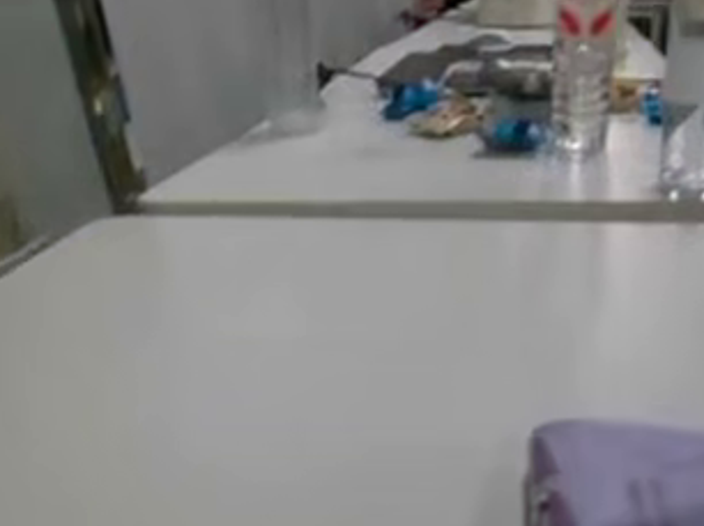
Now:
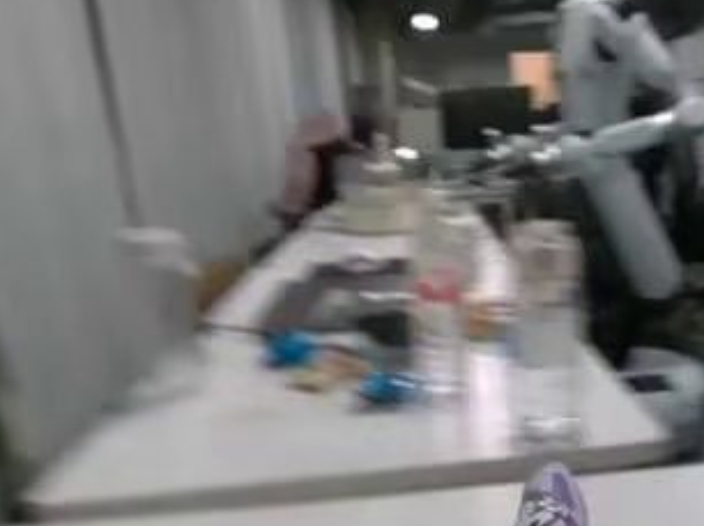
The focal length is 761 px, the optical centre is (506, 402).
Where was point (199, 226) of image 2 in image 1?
[326, 21]
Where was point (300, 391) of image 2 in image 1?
[422, 137]
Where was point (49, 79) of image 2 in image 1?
out of view
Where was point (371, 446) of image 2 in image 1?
[494, 184]
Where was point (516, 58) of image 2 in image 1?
out of view
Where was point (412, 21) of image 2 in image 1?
out of view
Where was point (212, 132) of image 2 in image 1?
out of view
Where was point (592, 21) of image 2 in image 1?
out of view
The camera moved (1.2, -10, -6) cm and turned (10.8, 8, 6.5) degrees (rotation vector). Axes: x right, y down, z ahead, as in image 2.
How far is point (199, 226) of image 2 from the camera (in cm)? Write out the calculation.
Same point in image 1: (326, 21)
Lens distortion: small
With the camera's turn undone = (326, 21) rotated by (-10.8, -8, -6.5) degrees = (193, 201)
Shift in y = 201 - 226 = -25 px
Pixels from centre = 201 - 402 = -201 px
Depth = (focal length × move down - pixels from centre × move ahead) / shift = (761 × (-10) - (-201) × (-6)) / (-25) = (-7610 - 1206) / (-25) = -8816 / (-25) = 352.6 cm
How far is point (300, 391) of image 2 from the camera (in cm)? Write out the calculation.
Same point in image 1: (422, 137)
Lens distortion: small
With the camera's turn undone = (422, 137) rotated by (-10.8, -8, -6.5) degrees = (297, 301)
Shift in y = 301 - 391 = -90 px
Pixels from centre = 301 - 402 = -101 px
Depth = (focal length × move down - pixels from centre × move ahead) / shift = (761 × (-10) - (-101) × (-6)) / (-90) = (-7610 - 606) / (-90) = -8216 / (-90) = 91.3 cm
